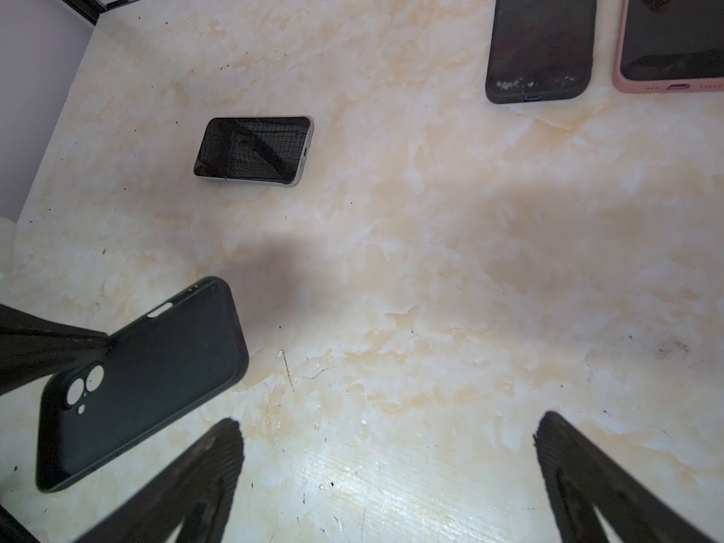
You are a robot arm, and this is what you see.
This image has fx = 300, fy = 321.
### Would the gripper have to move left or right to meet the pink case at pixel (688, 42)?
right

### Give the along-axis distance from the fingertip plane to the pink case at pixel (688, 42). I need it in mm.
174 millimeters

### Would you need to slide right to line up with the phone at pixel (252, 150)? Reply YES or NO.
NO

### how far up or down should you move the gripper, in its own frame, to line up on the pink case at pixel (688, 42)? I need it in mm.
up 116 millimeters

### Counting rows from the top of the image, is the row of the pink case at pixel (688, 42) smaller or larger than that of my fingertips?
smaller

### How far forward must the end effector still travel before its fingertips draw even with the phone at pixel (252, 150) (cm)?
28 centimeters

